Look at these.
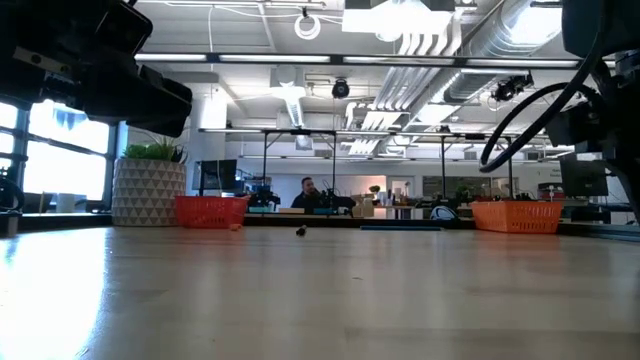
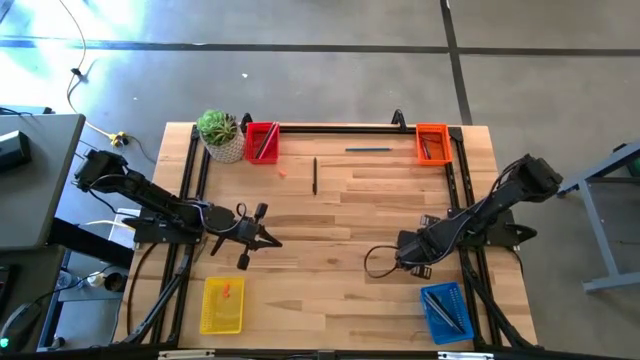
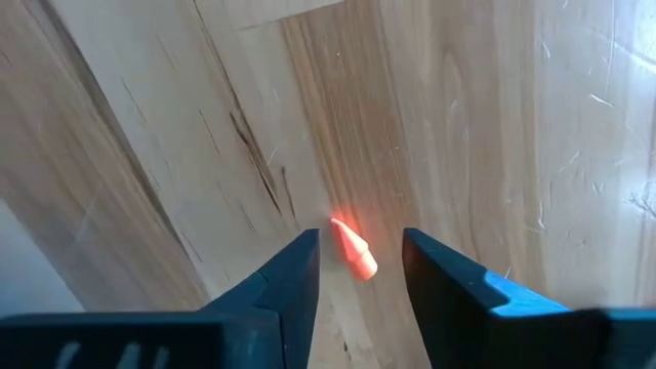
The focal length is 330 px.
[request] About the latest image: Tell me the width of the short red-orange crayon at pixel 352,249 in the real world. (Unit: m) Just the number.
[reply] 0.011
